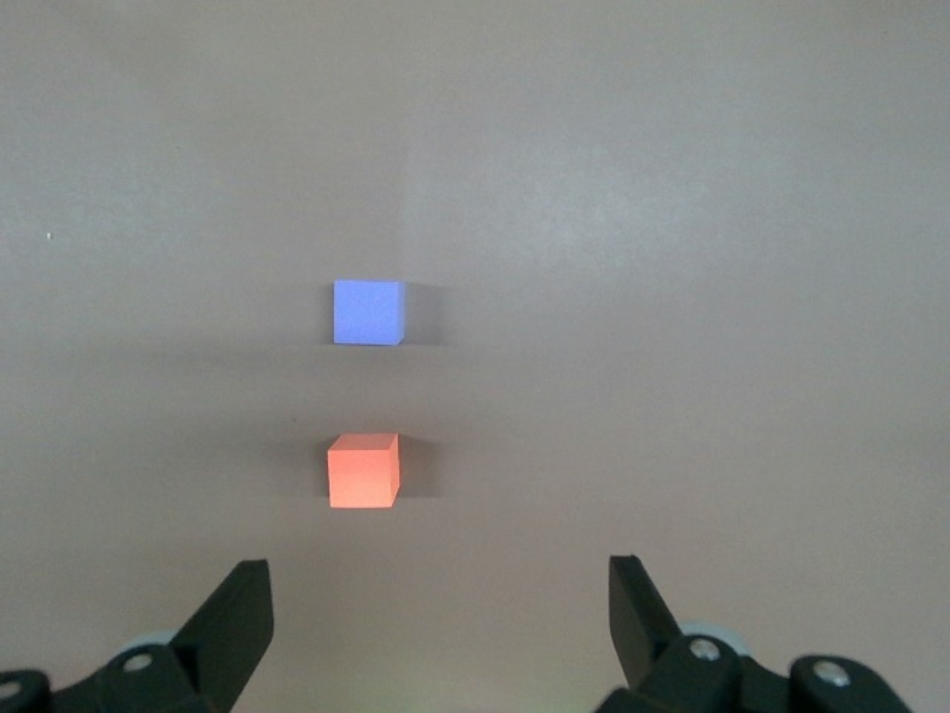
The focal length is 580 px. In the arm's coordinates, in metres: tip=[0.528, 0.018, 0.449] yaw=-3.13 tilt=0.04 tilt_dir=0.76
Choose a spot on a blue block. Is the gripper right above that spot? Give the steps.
Blue block: at (367, 308)
Going straight down, the gripper lands at: (476, 354)
Gap right in the image ≈ -0.101 m
Gap up in the image ≈ 0.054 m
Image right, in the arm's axes = (cos(yaw), sin(yaw)) = (cos(-3.13), sin(-3.13)) = (-1.000, -0.012)
Image up, in the arm's axes = (-sin(yaw), cos(yaw)) = (0.012, -1.000)
Move = gap right * image right + gap up * image up = -0.101 * (-1.000, -0.012) + 0.054 * (0.012, -1.000) = (0.102, -0.053) m
New position = tip + move = (0.528, 0.018) + (0.102, -0.053) = (0.630, -0.035) m
Distance to move = sqrt(0.102^2 + (-0.053)^2) = 0.115 m
Lined up (within 0.02 m)? 0.115 >= 0.02, so no
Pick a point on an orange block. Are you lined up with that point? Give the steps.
Orange block: at (361, 459)
Going straight down, the gripper lands at: (476, 354)
Gap right in the image ≈ -0.113 m
Gap up in the image ≈ -0.096 m
Image right, in the arm's axes = (cos(yaw), sin(yaw)) = (cos(-3.13), sin(-3.13)) = (-1.000, -0.012)
Image up, in the arm's axes = (-sin(yaw), cos(yaw)) = (0.012, -1.000)
Move = gap right * image right + gap up * image up = -0.113 * (-1.000, -0.012) + (-0.096) * (0.012, -1.000) = (0.112, 0.097) m
New position = tip + move = (0.528, 0.018) + (0.112, 0.097) = (0.640, 0.115) m
Distance to move = sqrt(0.112^2 + 0.097^2) = 0.148 m
Lined up (within 0.02 m)? 0.148 >= 0.02, so no
